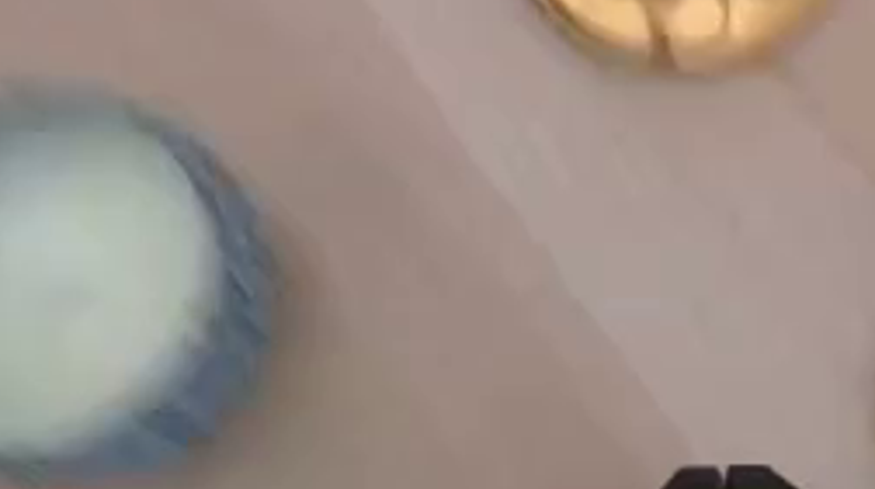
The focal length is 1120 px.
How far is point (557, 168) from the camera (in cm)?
20.5
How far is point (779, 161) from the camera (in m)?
0.206
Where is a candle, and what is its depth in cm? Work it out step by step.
Location: (67, 272)
Endpoints: (20, 468), (112, 101)
Apparent size = sqrt((112 - 20)^2 + (468 - 101)^2) = 378 px
Physical size ≈ 5.7 cm
Distance from the camera = focal length * physical size / apparent size = 1120 * 5.7 / 378 = 16.9 cm
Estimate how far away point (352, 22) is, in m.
0.210
